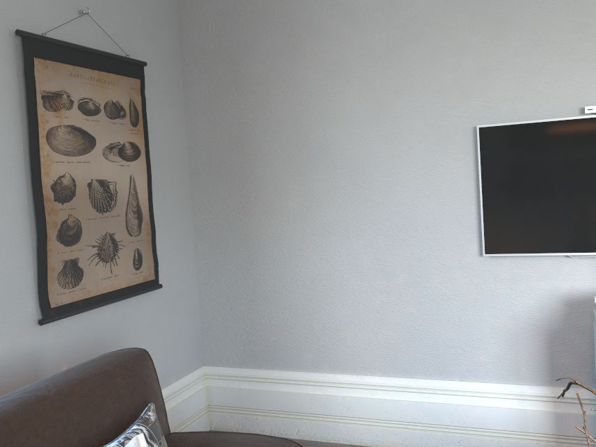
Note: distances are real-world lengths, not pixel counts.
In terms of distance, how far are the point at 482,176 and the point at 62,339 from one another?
197 centimetres

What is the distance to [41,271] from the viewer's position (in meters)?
2.44

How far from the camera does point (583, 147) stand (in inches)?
104

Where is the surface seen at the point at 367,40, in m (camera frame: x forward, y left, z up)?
(3.02, -0.34, 0.90)

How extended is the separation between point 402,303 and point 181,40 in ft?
6.13

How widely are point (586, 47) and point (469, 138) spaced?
0.63m

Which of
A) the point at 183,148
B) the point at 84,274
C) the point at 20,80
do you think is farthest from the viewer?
the point at 183,148

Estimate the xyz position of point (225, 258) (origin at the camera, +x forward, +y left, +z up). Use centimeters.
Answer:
(344, 40, -19)

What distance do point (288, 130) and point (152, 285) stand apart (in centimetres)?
105

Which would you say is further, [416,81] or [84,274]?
[416,81]

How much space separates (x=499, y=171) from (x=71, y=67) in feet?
6.32

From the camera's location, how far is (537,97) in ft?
9.00

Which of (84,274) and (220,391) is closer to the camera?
(84,274)

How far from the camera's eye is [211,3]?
3.33m

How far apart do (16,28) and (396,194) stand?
5.92 ft

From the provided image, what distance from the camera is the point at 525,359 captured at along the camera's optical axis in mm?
2864

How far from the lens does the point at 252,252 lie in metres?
3.37

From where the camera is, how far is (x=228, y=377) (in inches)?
136

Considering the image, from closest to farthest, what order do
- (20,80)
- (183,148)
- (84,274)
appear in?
1. (20,80)
2. (84,274)
3. (183,148)

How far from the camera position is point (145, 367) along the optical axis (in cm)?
211

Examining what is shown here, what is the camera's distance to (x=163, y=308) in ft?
10.6

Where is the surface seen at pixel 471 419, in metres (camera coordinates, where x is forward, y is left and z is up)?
(2.94, -0.83, -0.93)
